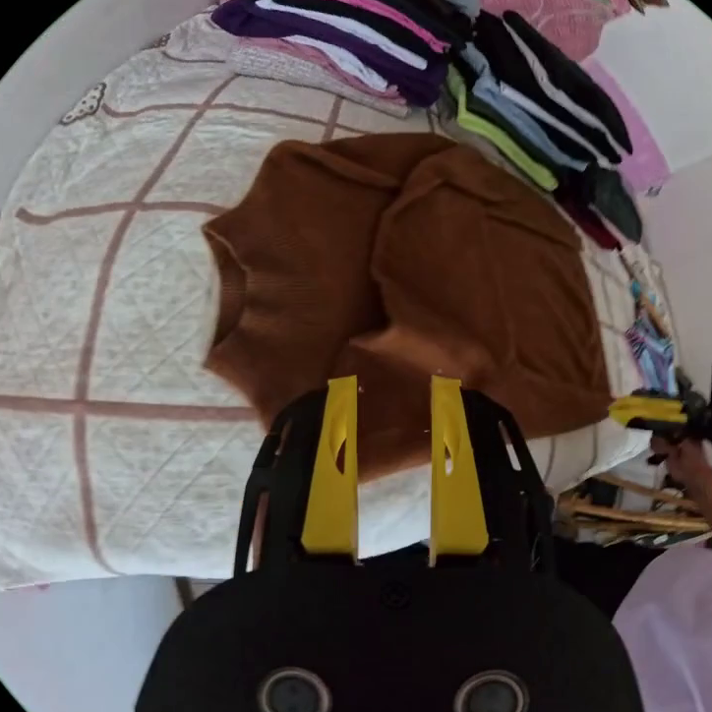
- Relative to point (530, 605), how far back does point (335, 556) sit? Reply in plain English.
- 23 millimetres more distance.
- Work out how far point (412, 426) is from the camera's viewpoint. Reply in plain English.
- It's about 225 millimetres away.
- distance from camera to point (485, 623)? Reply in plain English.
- 33 millimetres.
